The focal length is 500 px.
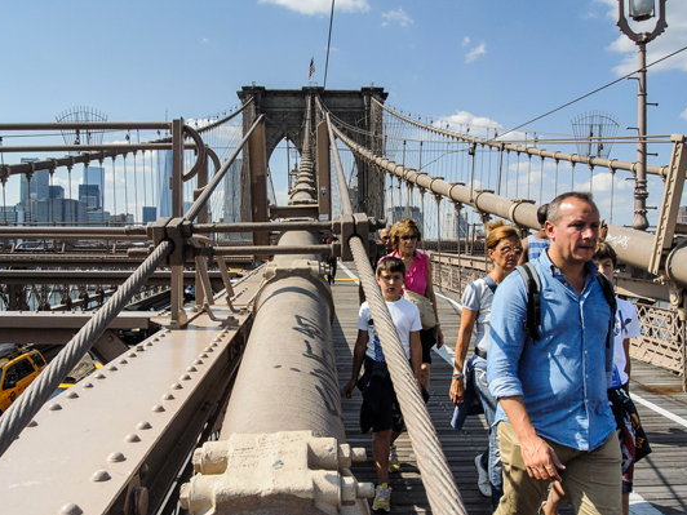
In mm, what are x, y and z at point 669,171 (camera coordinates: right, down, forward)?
(3026, -804, 4711)

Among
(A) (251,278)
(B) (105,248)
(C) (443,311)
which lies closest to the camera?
(A) (251,278)

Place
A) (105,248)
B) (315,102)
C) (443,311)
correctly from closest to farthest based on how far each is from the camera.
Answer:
(443,311) → (105,248) → (315,102)

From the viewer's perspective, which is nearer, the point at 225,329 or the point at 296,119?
the point at 225,329

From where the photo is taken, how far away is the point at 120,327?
3.79m

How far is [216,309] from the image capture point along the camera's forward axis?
3.40 metres

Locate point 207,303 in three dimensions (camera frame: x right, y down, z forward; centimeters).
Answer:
(-87, 30, 317)

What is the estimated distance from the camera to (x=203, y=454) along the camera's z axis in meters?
0.98

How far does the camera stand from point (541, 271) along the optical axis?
1.50 m

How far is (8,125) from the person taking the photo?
3.42 metres

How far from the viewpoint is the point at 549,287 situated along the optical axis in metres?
1.47

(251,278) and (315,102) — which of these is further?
(315,102)

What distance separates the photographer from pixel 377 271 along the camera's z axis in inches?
95.0

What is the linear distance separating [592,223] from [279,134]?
31.1m

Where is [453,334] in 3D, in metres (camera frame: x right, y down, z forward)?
(1.35, 0.95, 6.18)

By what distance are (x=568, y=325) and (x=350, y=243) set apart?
0.87m

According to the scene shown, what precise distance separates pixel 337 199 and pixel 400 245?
12.3 metres

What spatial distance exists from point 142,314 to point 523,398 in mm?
3158

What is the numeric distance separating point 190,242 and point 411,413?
4.79 feet

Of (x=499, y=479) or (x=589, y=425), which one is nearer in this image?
(x=589, y=425)

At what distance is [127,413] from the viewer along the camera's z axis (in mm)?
1631

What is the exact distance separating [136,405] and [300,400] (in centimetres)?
71

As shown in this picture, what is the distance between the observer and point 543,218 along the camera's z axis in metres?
2.59
